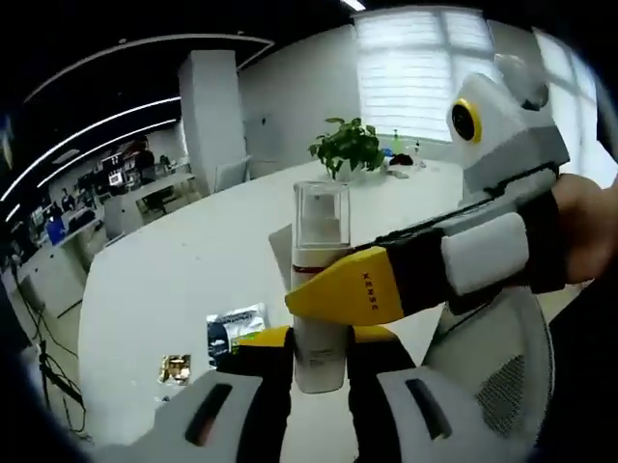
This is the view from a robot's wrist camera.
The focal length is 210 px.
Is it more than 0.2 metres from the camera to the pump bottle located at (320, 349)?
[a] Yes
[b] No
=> [b] No
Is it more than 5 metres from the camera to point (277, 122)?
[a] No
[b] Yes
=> [a] No
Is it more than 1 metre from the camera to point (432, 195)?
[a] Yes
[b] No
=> [b] No
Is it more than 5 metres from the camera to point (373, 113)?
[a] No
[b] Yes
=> [a] No
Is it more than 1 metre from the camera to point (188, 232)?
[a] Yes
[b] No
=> [b] No
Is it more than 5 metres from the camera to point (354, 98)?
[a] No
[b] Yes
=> [a] No
